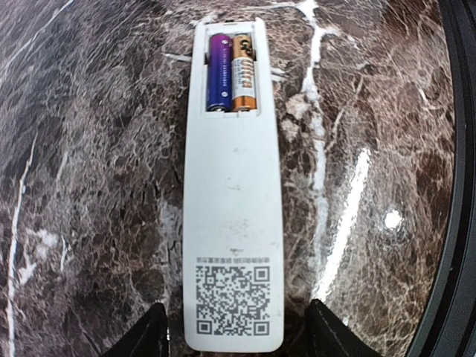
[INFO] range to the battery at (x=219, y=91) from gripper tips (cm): 9.2
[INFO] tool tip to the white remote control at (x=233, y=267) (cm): 2.7
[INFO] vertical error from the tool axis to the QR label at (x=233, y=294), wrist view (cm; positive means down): -1.9
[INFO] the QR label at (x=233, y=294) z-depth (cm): 8.0
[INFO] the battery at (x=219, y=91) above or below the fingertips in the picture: above
